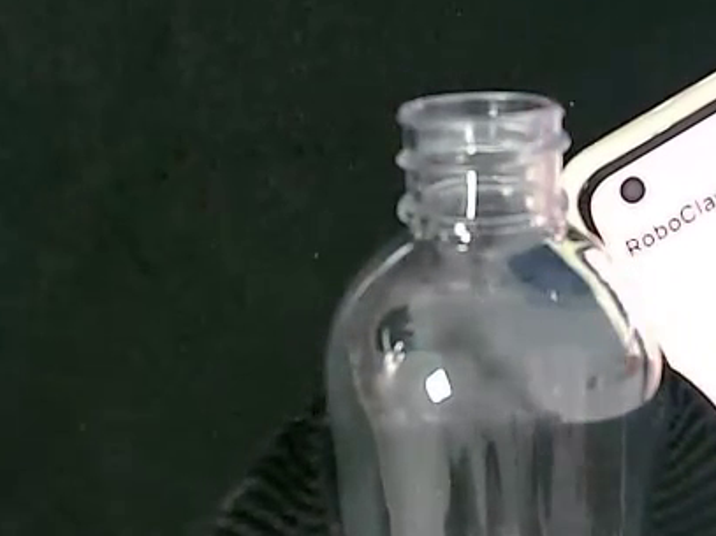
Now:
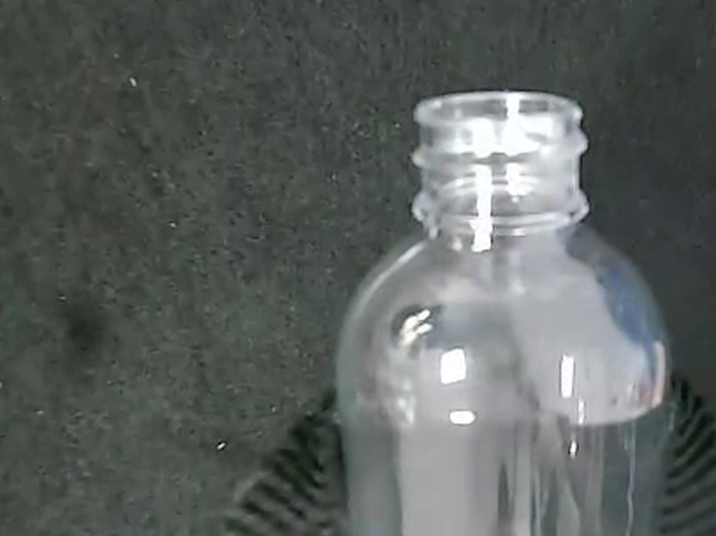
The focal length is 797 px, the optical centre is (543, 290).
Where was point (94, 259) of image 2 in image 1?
out of view
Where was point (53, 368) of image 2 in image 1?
out of view
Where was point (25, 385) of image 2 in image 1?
out of view
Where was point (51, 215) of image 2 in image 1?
out of view
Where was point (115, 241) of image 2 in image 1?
out of view
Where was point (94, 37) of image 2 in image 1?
out of view
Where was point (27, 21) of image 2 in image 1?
out of view
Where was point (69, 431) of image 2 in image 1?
out of view
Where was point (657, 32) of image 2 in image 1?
out of view
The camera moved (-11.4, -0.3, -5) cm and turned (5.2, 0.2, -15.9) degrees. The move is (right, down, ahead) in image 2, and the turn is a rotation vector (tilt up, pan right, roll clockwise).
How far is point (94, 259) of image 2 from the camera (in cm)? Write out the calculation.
Same point in image 1: out of view, so can't triangulate
Depth ≈ 17.2 cm
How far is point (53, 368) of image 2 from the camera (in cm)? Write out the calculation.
Same point in image 1: out of view, so can't triangulate
Depth ≈ 17.5 cm
